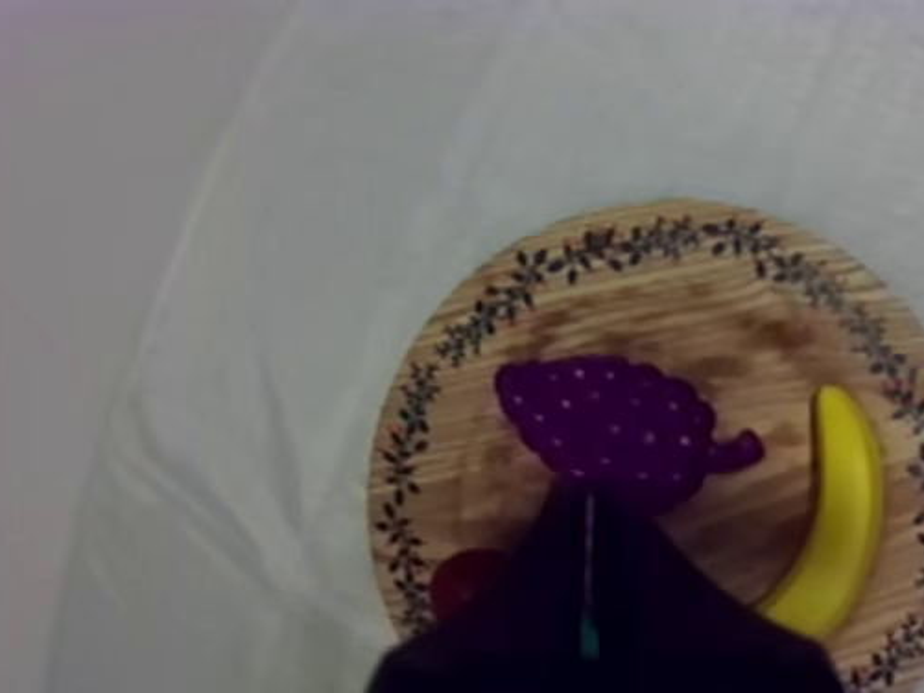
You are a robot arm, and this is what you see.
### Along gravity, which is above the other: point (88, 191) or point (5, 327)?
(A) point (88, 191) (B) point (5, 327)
(B)

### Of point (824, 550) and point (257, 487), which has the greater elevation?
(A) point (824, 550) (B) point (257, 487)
(A)

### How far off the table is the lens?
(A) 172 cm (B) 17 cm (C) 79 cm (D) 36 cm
(D)

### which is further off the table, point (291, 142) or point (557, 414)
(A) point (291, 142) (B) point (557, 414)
(B)

